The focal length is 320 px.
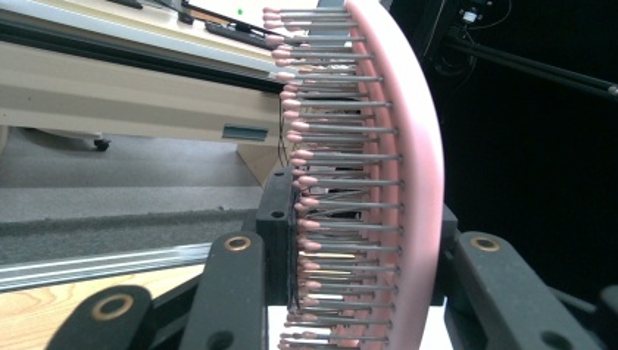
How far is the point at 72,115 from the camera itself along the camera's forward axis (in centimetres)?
108.9

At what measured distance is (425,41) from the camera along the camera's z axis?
1.22 metres

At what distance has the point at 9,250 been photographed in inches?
39.45

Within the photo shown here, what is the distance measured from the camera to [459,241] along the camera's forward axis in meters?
0.07

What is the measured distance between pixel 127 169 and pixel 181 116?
20.04 inches

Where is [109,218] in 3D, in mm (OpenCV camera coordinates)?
(-786, 171, 1248)

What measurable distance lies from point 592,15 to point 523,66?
0.19 metres

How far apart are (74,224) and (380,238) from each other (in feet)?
4.62

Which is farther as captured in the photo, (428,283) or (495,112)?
(495,112)

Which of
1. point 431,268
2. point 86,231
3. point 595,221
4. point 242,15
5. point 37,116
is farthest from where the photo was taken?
point 242,15

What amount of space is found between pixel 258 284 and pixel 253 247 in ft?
0.04

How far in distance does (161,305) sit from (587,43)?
119.4 centimetres

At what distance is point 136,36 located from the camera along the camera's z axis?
1.00 metres

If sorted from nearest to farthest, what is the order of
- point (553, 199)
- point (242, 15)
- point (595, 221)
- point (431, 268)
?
point (431, 268) < point (595, 221) < point (553, 199) < point (242, 15)

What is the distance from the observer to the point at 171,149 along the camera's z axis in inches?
73.17

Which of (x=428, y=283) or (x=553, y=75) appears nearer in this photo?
(x=428, y=283)

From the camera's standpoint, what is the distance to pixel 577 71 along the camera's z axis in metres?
0.89

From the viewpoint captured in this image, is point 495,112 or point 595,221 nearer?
point 595,221

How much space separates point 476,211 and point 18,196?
1.72 m

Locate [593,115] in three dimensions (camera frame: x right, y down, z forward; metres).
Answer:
(0.776, -0.163, 0.866)

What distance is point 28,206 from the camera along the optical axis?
1.16 meters

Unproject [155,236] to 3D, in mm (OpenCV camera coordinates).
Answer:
(-606, 241, 1252)

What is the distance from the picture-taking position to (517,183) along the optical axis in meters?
1.07
